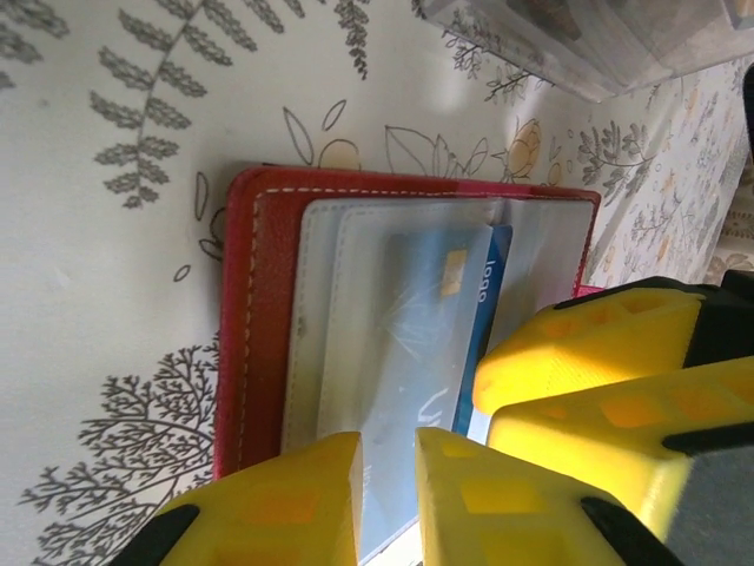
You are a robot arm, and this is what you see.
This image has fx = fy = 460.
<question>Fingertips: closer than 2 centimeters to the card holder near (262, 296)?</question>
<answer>nope</answer>
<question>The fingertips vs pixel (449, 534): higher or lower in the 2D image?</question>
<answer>higher</answer>
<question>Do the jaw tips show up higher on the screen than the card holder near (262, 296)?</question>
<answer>nope</answer>
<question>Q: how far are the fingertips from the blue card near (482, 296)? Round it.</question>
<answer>2 inches</answer>
